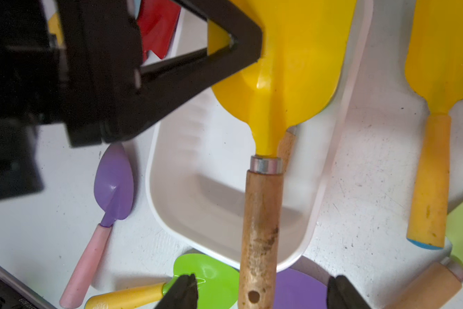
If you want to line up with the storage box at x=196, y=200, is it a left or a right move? left
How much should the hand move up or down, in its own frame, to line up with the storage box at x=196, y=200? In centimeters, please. down 7.5
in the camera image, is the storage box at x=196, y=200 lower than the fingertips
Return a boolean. false
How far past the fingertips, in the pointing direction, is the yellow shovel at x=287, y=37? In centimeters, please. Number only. 7.5
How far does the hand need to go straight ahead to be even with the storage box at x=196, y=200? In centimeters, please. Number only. 15.8
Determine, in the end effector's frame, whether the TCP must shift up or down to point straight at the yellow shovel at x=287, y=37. up
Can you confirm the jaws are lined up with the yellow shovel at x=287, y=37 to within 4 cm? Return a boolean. false
